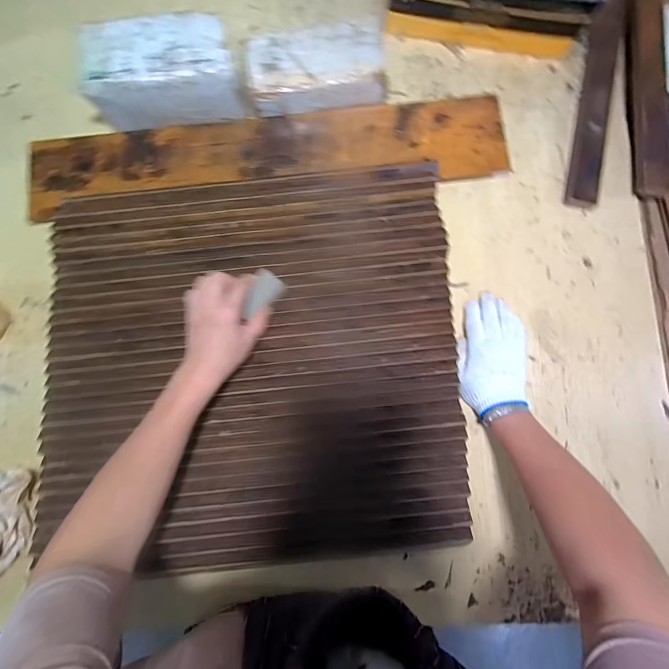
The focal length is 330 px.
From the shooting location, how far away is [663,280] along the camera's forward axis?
508 millimetres

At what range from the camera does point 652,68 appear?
52.2 centimetres

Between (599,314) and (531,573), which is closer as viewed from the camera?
(531,573)

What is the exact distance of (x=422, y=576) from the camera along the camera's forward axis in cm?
45.0

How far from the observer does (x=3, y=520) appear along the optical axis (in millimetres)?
444

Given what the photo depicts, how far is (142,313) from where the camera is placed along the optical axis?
470 millimetres

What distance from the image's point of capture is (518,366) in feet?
1.515

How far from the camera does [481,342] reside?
46.1cm

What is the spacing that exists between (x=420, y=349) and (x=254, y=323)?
22.4 centimetres

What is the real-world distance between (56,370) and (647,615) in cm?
66.1

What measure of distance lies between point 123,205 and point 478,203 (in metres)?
0.535

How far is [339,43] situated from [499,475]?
67.6cm

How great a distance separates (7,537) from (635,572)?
0.706m

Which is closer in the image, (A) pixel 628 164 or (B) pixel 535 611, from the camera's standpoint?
(B) pixel 535 611

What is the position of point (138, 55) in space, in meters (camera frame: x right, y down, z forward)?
(-0.267, -0.379, 0.446)

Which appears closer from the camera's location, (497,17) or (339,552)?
(339,552)

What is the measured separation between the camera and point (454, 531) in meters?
0.424

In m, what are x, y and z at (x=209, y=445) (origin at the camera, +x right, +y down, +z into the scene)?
(-0.166, 0.147, 0.435)

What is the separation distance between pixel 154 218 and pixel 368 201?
31.4 cm

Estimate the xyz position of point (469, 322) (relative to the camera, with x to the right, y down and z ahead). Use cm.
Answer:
(19.7, -1.8, 47.9)

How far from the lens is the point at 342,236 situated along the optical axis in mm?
472
